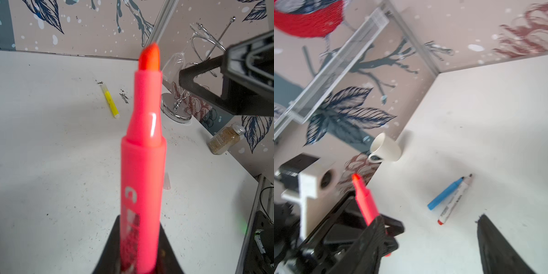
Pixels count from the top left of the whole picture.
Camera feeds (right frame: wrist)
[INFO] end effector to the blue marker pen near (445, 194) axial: 22.2 centimetres.
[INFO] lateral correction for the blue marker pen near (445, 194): Right.
